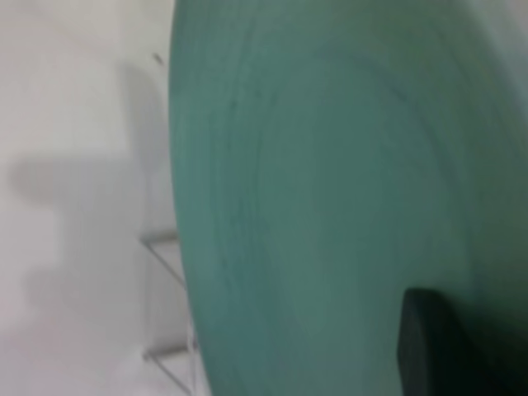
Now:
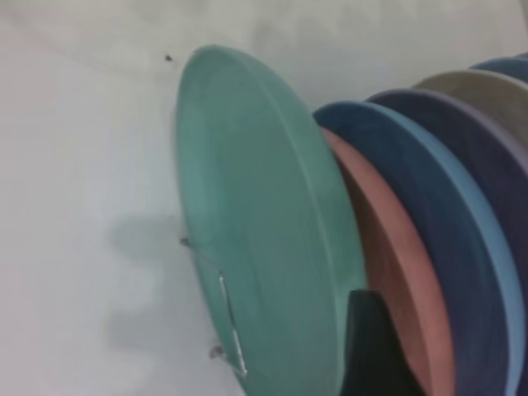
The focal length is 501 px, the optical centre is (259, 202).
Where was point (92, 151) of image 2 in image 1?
[55, 137]
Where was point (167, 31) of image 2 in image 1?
[161, 30]
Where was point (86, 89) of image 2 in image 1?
[62, 70]
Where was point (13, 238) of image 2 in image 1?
out of view
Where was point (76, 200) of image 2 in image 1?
[26, 185]
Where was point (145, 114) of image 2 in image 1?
[119, 110]
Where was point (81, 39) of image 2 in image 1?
[68, 16]
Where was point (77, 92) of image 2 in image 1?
[51, 71]
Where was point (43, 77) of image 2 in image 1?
[18, 47]
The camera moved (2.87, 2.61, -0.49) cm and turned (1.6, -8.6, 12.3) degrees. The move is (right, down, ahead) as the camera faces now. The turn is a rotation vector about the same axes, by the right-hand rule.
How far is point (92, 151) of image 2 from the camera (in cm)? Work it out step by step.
Match in image 1: (55, 137)
Lens distortion: small
Corrected for the turn = (55, 137) rotated by (-1.6, 8.6, -12.3) degrees = (131, 189)
Disparity in x = 131 - 92 = 39 px
Pixels from centre = 131 - 259 = -128 px
Depth = (focal length * move right - pixels from centre * move ahead) / disparity = (501 * 2.87 - (-128) * (-0.49)) / 39 = (1437.87 - 62.72) / 39 = 1375.15 / 39 = 35.3 cm
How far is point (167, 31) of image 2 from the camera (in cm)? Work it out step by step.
Match in image 1: (161, 30)
Lens distortion: small
Corrected for the turn = (161, 30) rotated by (-1.6, 8.6, -12.3) degrees = (206, 65)
Disparity in x = 206 - 167 = 39 px
Pixels from centre = 206 - 259 = -53 px
Depth = (focal length * move right - pixels from centre * move ahead) / disparity = (501 * 2.87 - (-53) * (-0.49)) / 39 = (1437.87 - 25.97) / 39 = 1411.9 / 39 = 36.2 cm
